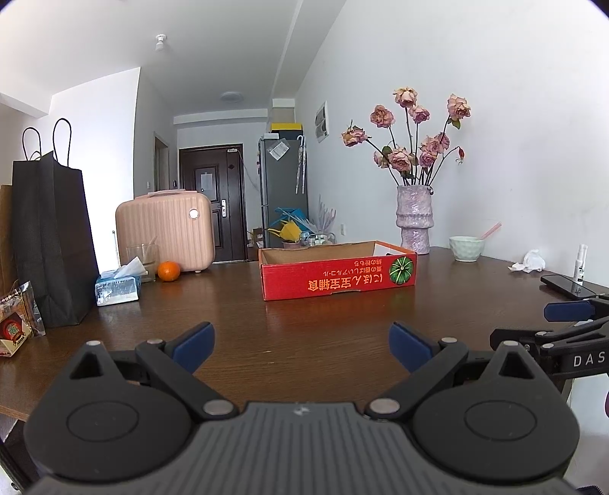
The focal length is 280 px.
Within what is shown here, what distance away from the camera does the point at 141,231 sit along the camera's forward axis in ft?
2.424

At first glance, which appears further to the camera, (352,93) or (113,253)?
(113,253)

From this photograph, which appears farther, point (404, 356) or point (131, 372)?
point (404, 356)

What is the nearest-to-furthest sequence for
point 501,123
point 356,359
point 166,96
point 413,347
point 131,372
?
point 131,372
point 413,347
point 356,359
point 501,123
point 166,96

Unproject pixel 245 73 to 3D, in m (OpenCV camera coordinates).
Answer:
(-0.734, -2.300, 3.043)

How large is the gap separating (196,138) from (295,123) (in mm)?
2199

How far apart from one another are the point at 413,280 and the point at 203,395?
1.909ft

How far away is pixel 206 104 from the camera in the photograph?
12.920ft

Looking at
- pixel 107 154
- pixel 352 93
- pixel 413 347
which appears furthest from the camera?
pixel 107 154

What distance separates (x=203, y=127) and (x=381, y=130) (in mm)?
4151

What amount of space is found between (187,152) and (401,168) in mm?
4831

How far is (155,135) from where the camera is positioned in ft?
10.762

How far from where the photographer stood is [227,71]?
9.540 ft

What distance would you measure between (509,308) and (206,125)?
5.307 m

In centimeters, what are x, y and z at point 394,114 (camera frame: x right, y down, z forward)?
(48.4, -74.8, 133.0)

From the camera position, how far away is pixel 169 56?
2.289m

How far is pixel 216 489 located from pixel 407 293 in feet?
1.800

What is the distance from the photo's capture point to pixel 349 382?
10.56 inches

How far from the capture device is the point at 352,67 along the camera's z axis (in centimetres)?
172.8

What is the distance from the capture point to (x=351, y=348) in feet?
1.113

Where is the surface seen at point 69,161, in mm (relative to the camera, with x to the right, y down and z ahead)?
(-2656, -1059, 2296)

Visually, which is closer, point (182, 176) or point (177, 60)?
point (177, 60)

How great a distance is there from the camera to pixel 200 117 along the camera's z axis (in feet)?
14.092
